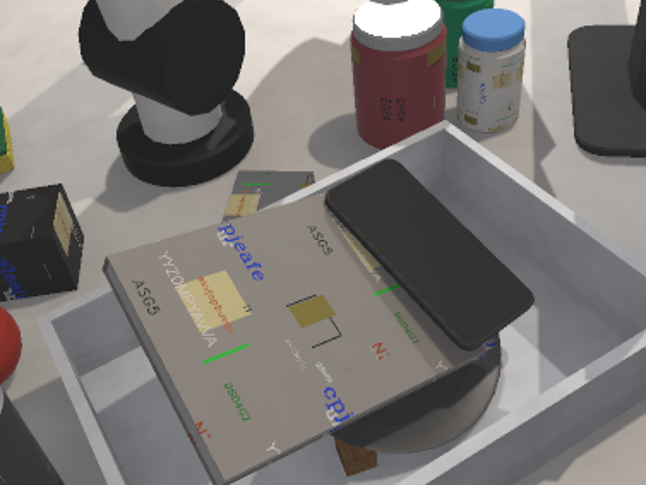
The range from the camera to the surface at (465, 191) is 693 millimetres.
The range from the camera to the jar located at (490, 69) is 726 millimetres.
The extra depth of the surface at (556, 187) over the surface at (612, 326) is 120 millimetres.
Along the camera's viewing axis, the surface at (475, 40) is 714 millimetres out.
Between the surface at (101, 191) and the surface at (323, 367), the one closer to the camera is the surface at (323, 367).
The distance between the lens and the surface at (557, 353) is 593 millimetres.
